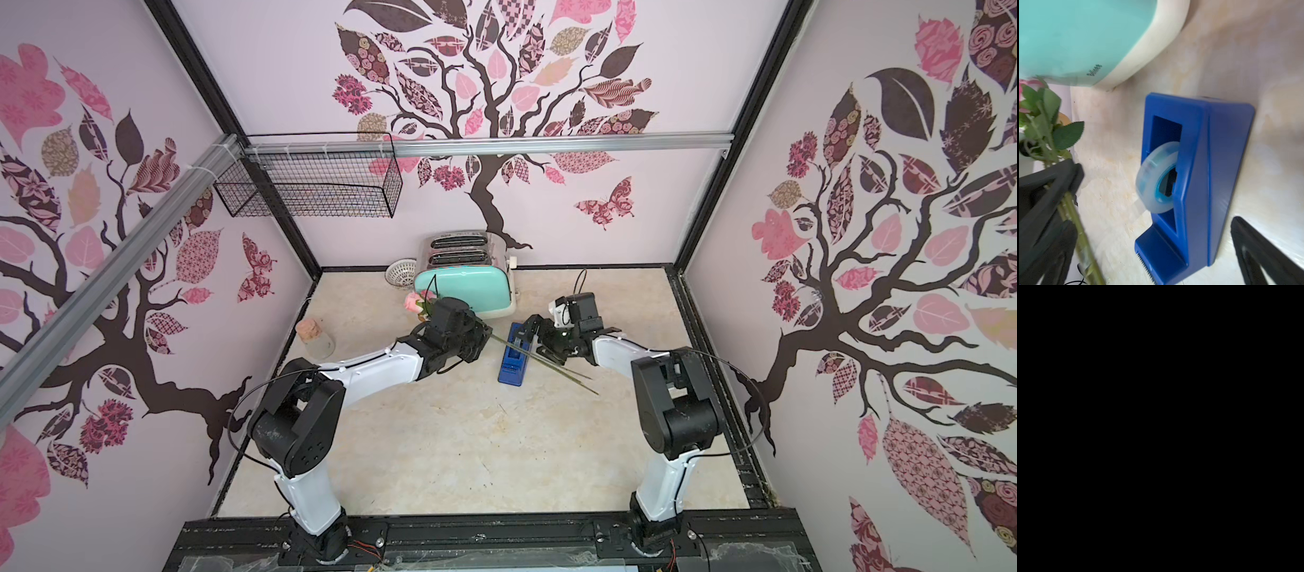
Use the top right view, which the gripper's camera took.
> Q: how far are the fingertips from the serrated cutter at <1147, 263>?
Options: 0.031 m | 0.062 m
0.062 m
